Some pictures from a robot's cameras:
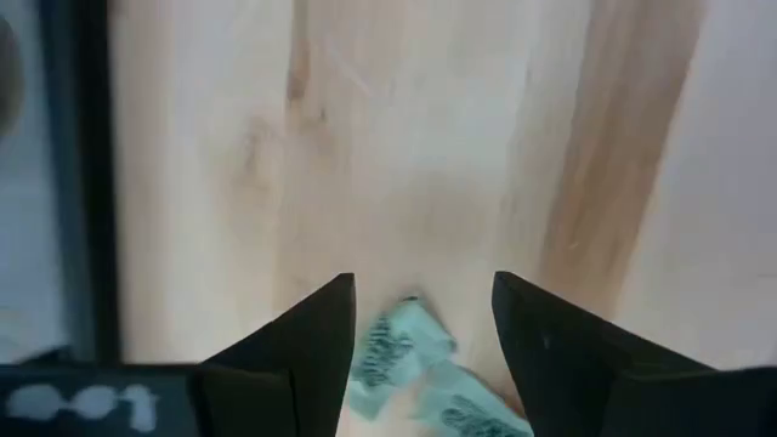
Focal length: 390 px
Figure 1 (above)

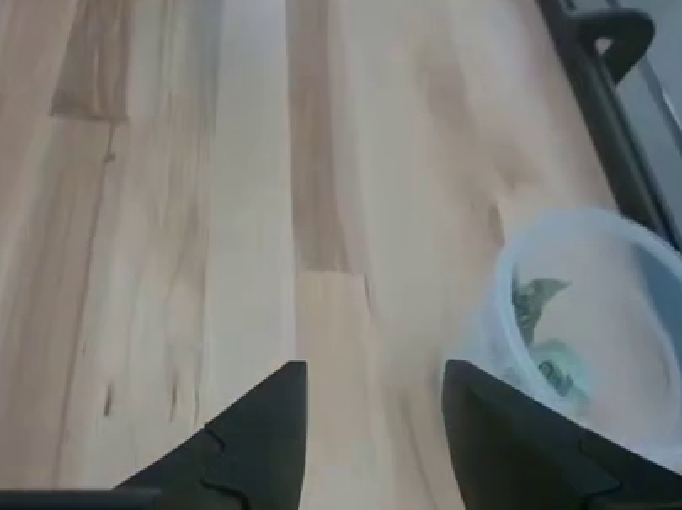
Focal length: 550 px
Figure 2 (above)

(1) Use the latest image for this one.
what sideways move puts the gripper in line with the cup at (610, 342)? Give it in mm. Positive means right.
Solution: +123
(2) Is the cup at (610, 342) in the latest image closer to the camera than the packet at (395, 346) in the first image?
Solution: no
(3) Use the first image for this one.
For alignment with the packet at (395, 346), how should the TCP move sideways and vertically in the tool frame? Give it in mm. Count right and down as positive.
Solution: [-9, +42]
